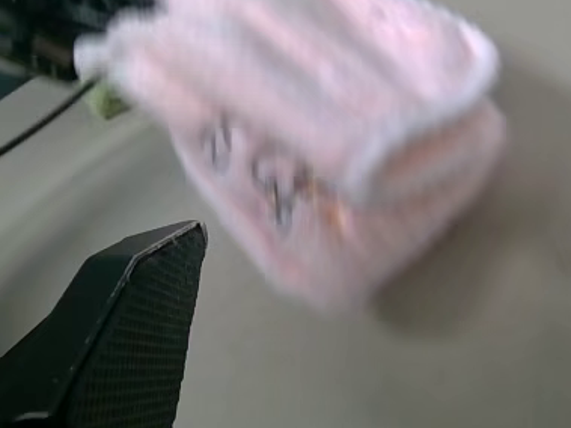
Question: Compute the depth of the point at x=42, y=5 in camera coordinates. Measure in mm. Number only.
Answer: 259

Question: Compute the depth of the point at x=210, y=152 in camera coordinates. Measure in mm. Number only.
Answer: 201

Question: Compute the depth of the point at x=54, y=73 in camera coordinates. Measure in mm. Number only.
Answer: 275

